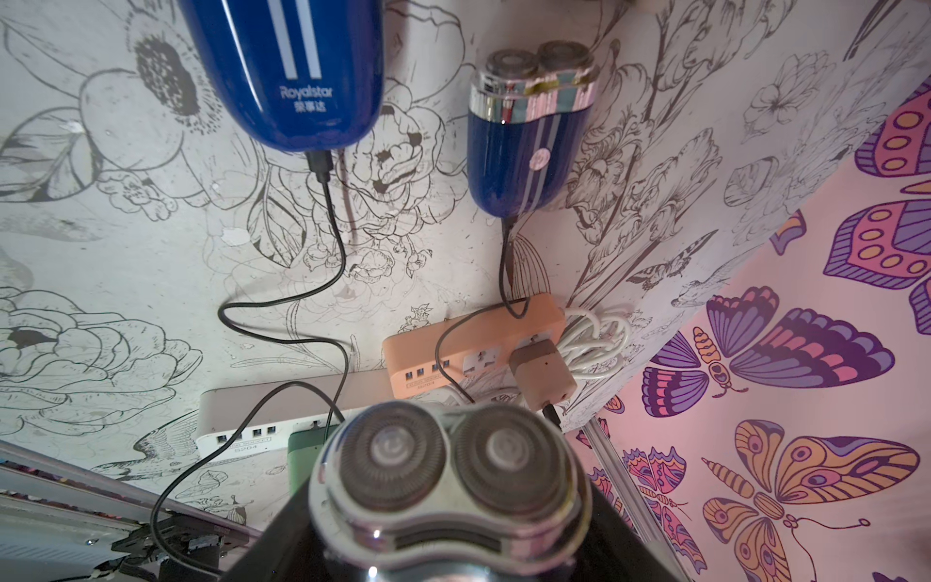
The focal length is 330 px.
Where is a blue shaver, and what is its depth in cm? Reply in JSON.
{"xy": [531, 98], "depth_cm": 13.1}
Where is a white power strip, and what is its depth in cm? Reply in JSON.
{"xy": [296, 411], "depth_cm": 25.5}
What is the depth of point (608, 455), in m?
0.803
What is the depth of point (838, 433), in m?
0.393
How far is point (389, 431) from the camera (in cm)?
6.7
